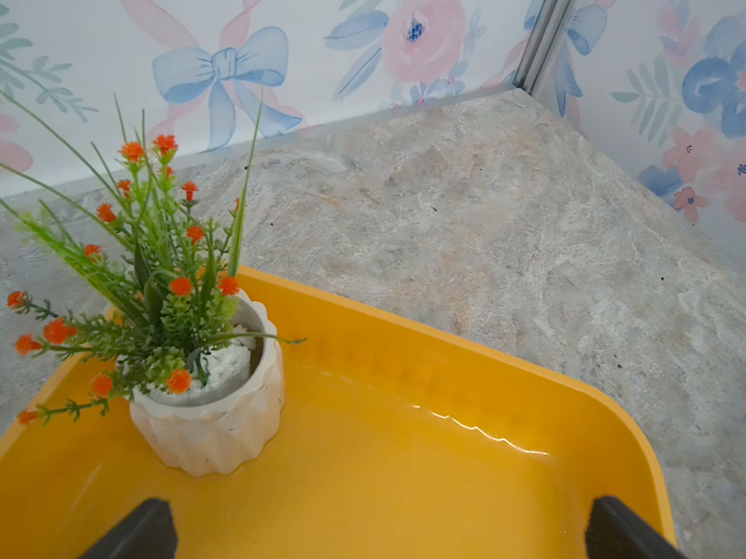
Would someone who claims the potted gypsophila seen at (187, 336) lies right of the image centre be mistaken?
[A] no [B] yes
[B] yes
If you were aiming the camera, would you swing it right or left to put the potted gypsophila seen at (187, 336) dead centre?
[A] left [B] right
[A] left
